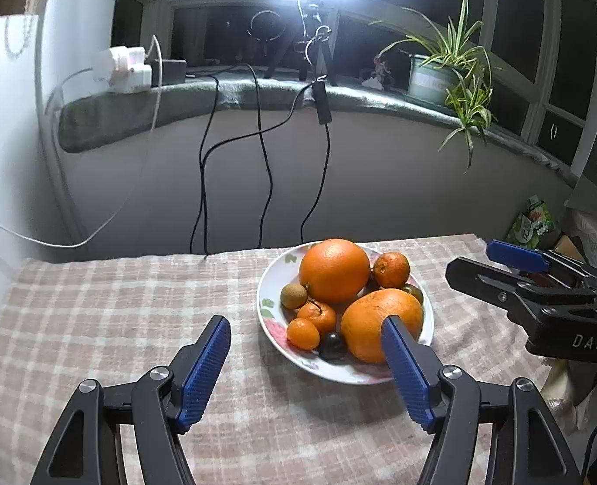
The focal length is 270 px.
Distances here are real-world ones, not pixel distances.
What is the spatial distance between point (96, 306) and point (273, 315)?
20.7 centimetres

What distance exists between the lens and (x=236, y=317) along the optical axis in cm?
26.0

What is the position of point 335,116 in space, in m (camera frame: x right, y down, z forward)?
(0.058, -0.202, 0.394)

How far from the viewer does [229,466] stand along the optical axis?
5.64 inches

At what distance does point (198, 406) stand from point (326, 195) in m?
0.44

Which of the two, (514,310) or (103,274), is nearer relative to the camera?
(514,310)

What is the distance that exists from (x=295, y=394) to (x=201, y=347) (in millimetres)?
149

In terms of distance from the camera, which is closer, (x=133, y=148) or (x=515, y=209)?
(x=133, y=148)

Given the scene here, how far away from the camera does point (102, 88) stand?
29.1 cm

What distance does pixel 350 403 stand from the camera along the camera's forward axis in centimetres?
19.9

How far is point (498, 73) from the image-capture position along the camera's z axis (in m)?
0.98

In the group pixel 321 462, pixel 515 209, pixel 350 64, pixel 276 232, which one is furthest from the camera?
pixel 350 64

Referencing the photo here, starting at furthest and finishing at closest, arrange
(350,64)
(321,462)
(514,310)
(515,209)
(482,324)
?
(350,64), (515,209), (482,324), (321,462), (514,310)

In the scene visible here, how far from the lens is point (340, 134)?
41.5cm

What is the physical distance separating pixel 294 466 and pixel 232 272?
0.22m

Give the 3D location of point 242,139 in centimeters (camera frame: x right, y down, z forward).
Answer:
(-8.8, -16.1, 38.9)

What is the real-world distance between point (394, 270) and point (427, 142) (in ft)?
1.09

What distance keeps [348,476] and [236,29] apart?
129.9 centimetres

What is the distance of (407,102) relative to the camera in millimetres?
471

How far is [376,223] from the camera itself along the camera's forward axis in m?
0.55

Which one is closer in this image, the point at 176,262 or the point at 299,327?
the point at 299,327

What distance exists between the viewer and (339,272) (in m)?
0.25

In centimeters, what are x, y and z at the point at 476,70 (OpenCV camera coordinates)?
(32.7, -32.3, 33.8)
